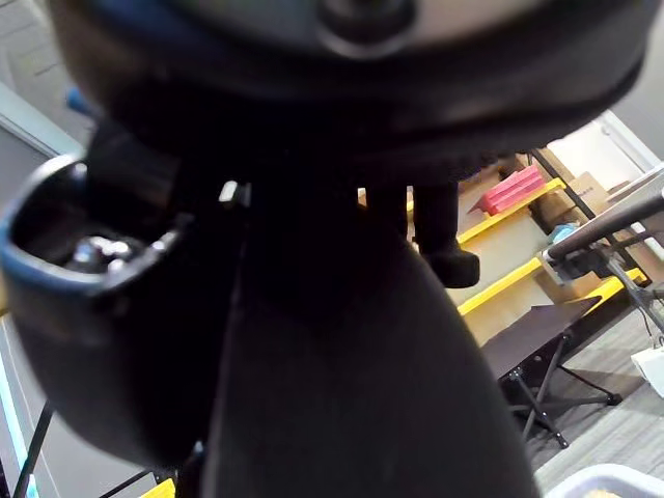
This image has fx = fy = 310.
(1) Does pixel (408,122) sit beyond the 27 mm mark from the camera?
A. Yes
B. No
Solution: A
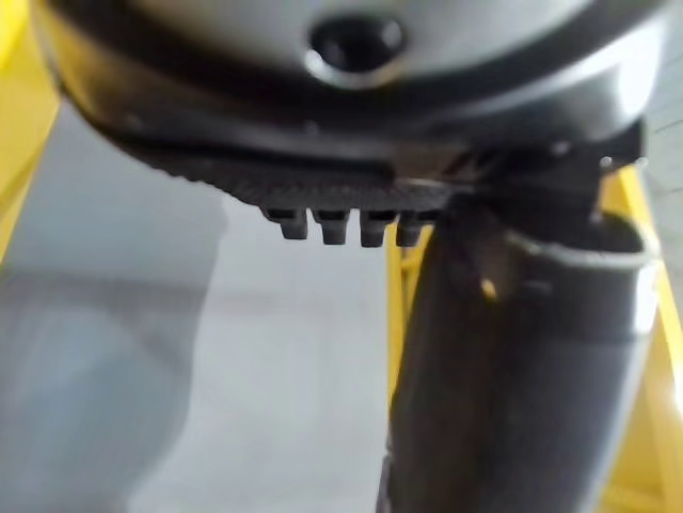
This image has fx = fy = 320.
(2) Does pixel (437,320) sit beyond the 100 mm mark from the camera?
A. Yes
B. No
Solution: B
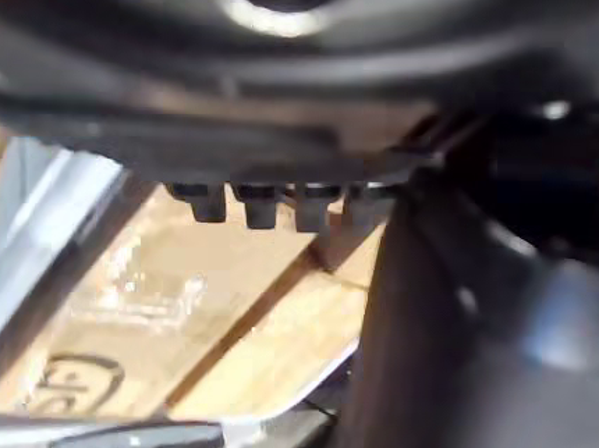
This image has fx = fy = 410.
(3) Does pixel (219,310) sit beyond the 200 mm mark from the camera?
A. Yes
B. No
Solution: A
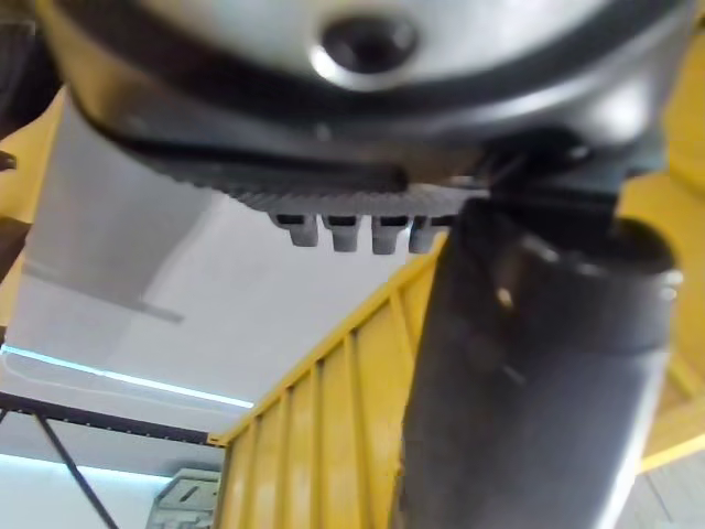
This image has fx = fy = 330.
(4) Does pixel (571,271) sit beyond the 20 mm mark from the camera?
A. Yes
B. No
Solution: A
